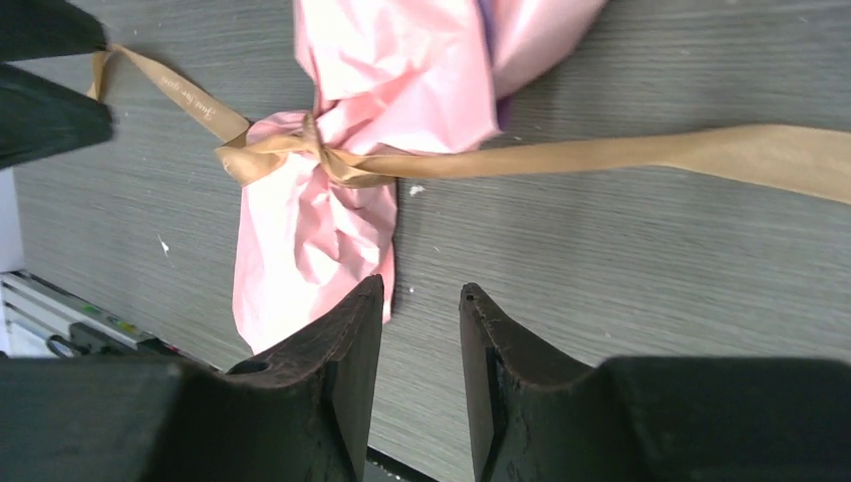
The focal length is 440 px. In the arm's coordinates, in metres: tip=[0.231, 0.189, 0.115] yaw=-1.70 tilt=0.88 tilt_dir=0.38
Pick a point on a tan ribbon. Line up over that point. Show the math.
Tan ribbon: pixel (787, 158)
Spot straight below the gripper: (518, 251)
Gap right in the image ≈ 0.112 m
Gap up in the image ≈ 0.048 m
Image right, in the arm's axes = (cos(yaw), sin(yaw)) = (cos(-1.70), sin(-1.70)) = (-0.129, -0.992)
Image up, in the arm's axes = (-sin(yaw), cos(yaw)) = (0.992, -0.129)
Move = gap right × image right + gap up × image up = 0.112 × (-0.129, -0.992) + 0.048 × (0.992, -0.129) = (0.033, -0.117) m
Target = tip + move = (0.231, 0.189) + (0.033, -0.117) = (0.264, 0.072) m
Length of the move = √(0.033² + (-0.117)²) = 0.122 m
Already lined up (within 0.02 m)? 0.122 ≥ 0.02, so no
